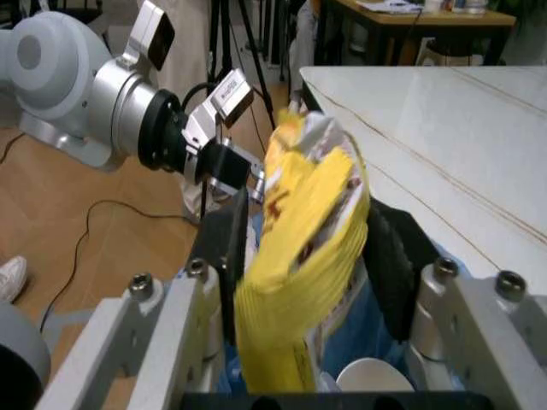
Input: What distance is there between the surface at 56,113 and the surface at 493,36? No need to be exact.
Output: 76 in
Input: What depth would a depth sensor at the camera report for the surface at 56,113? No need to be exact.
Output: 11 in
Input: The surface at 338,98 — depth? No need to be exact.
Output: 22 in
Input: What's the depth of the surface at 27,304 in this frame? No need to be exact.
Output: 44 in
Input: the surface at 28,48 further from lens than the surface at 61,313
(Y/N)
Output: N
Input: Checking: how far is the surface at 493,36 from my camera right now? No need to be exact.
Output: 58 in
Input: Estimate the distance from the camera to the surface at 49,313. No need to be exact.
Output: 43 in
